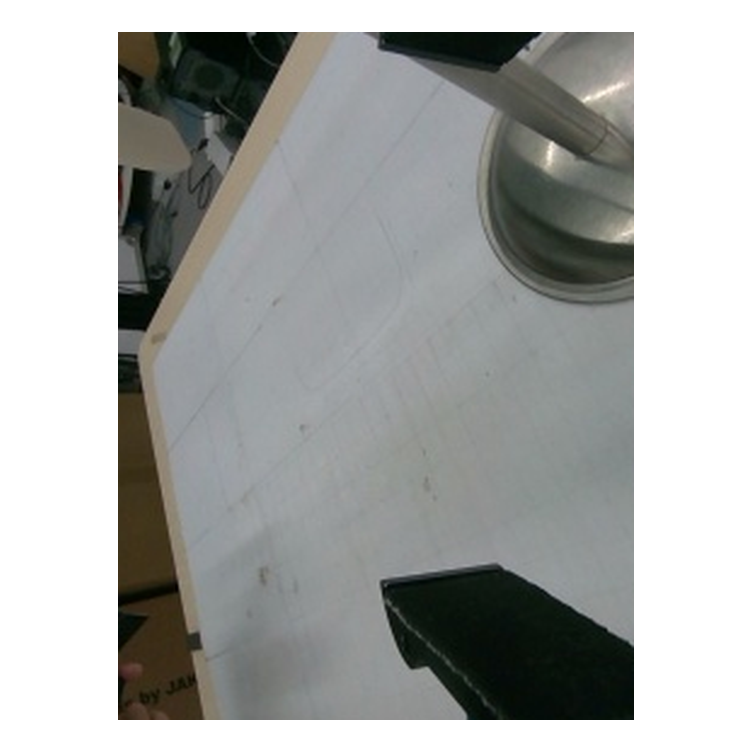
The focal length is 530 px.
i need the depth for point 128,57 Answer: That's 2221 millimeters.
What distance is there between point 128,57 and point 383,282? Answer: Estimated: 2493 millimeters.
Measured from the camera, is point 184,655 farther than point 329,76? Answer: yep
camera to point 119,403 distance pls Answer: Roughly 2040 millimeters from the viewpoint.
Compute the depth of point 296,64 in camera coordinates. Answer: It's 472 millimeters away.
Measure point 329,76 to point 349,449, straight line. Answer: Looks like 293 millimeters.
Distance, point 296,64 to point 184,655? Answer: roughly 1882 millimeters
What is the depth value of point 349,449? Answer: 393 millimeters from the camera.
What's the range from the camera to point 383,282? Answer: It's about 366 millimeters away.
